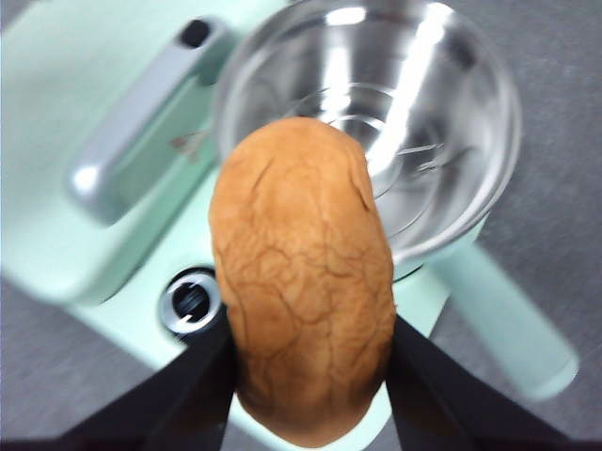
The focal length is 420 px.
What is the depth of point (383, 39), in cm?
24.2
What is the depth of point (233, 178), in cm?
10.8
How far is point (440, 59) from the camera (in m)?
0.23
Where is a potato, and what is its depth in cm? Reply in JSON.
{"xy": [303, 279], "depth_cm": 9.7}
